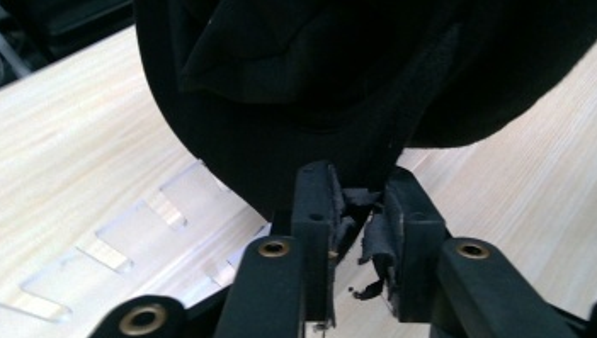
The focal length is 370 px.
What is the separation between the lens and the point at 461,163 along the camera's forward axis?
11.04 inches

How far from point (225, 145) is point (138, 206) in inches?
2.36

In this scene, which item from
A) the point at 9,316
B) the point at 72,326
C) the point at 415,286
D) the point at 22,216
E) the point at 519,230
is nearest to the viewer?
the point at 415,286

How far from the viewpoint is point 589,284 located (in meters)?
0.212

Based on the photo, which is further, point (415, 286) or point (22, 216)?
point (22, 216)

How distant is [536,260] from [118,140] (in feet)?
1.132

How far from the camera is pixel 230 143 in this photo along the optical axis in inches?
7.52

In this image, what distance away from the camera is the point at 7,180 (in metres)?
0.324

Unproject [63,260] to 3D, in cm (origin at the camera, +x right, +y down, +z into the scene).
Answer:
(-11.7, 4.6, 19.0)

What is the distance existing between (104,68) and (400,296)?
432 mm

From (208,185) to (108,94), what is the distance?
0.220 m

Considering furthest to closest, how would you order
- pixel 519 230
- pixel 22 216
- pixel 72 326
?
pixel 22 216 → pixel 519 230 → pixel 72 326

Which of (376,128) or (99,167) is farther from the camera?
(99,167)

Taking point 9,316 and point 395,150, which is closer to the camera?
point 395,150

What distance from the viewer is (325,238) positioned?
3.03 inches

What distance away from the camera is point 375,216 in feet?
0.317

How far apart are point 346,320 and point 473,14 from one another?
188mm

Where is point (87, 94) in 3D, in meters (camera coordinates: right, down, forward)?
(-0.214, -0.076, 0.390)

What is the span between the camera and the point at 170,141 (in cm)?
33.1

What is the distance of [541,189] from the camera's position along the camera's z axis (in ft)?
0.847

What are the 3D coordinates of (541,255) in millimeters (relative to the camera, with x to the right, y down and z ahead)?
(158, 56, 228)

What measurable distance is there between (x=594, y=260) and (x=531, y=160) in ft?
0.279

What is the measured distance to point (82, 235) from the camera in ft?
0.922
